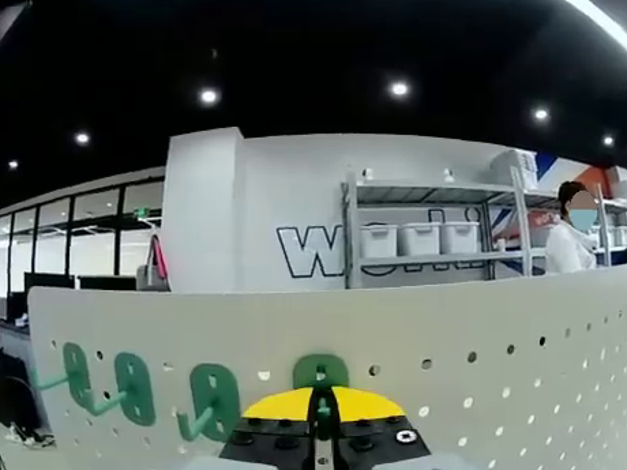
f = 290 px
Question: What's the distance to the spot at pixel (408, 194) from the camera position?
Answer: 226 cm

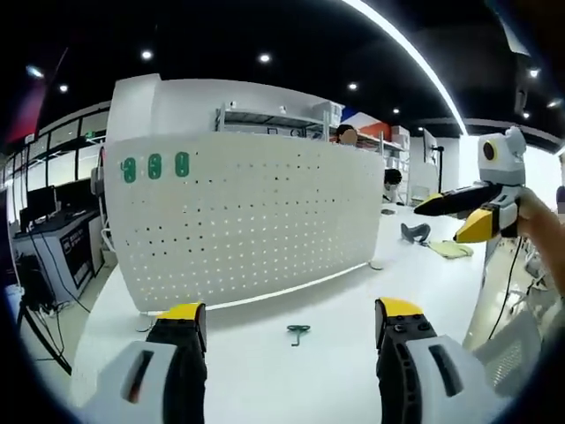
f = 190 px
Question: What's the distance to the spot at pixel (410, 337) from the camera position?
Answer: 6 cm

